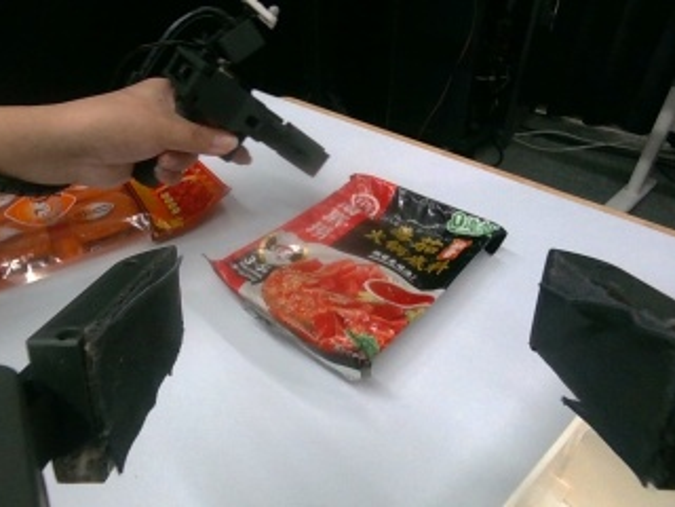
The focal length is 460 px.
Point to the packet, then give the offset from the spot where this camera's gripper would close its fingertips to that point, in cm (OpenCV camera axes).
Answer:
(361, 277), offset (1.5, 1.2, 22.8)

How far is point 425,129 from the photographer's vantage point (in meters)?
1.685

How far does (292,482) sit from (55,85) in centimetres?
120.5

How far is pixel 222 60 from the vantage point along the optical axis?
331 millimetres

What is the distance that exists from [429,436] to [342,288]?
0.111 meters

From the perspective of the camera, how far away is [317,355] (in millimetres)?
291

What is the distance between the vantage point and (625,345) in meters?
0.073

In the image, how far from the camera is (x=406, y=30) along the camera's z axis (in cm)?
150.5

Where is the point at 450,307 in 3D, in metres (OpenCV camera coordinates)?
(0.084, 0.040, 0.350)

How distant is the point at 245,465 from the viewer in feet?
0.830

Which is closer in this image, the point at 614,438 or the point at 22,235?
the point at 614,438

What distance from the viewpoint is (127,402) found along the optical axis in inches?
2.83

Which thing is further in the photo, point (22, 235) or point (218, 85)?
point (22, 235)

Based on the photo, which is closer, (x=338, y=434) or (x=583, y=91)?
(x=338, y=434)

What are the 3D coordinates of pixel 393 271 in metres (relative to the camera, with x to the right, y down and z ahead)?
(0.041, 0.014, 0.349)

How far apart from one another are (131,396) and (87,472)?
12 mm

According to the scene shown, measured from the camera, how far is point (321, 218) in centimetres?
40.4

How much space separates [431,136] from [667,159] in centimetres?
93.6
